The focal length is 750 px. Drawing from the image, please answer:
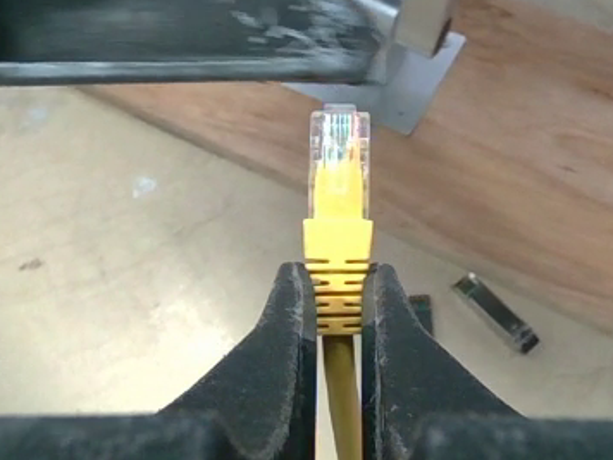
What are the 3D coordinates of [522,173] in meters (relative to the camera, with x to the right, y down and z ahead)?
(0.142, -0.037, 0.480)

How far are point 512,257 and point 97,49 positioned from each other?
1.174 ft

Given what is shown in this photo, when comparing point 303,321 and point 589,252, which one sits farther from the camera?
point 589,252

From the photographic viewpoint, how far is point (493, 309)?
443 millimetres

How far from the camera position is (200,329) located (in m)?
0.46

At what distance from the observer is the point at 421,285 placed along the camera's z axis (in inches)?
18.18

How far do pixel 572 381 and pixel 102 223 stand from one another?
1.023 feet

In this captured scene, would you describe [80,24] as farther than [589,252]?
No

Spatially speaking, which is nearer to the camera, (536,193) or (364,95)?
(536,193)

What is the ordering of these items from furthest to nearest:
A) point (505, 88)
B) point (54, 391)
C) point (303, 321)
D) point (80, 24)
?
point (505, 88) → point (54, 391) → point (80, 24) → point (303, 321)

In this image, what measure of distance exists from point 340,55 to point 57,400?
0.36 metres

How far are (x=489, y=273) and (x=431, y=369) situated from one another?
370 millimetres

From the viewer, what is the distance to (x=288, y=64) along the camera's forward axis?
145mm

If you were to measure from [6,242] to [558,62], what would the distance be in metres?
0.40

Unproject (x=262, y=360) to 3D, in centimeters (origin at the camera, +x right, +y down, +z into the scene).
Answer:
(-0.6, 1.7, 10.1)

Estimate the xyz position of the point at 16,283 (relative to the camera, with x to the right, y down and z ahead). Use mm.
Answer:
(-183, 33, 486)

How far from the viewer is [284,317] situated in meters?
0.12

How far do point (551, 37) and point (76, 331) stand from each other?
0.39 meters

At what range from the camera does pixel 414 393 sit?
8.9 centimetres

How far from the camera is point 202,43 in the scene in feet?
0.47

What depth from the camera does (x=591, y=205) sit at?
0.47 meters

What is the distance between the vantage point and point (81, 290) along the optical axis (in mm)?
479

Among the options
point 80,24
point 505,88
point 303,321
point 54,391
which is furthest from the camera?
point 505,88
